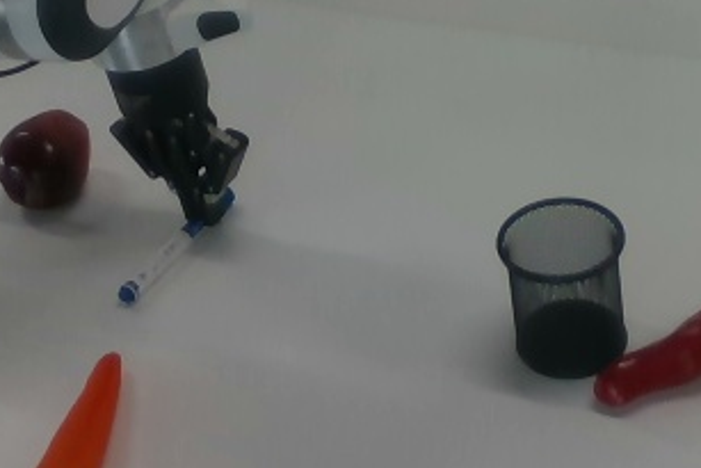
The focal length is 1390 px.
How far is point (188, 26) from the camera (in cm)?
106.2
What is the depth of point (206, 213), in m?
1.177
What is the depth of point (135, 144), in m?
1.173
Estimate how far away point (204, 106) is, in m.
1.116
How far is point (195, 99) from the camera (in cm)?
110.5
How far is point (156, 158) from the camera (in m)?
1.156
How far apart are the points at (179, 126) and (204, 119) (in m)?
0.021
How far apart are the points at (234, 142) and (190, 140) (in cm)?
3.7
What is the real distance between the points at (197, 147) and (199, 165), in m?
0.025
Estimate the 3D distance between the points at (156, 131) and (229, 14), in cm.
13.4
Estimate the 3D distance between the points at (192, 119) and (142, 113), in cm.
4.1
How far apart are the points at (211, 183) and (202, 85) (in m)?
0.088
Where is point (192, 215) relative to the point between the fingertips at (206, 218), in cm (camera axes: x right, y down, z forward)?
-1.1, -0.2, -0.4
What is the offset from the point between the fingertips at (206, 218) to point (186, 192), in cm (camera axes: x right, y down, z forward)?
-1.5, -2.3, -1.6
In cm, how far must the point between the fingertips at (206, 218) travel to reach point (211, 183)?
6.5
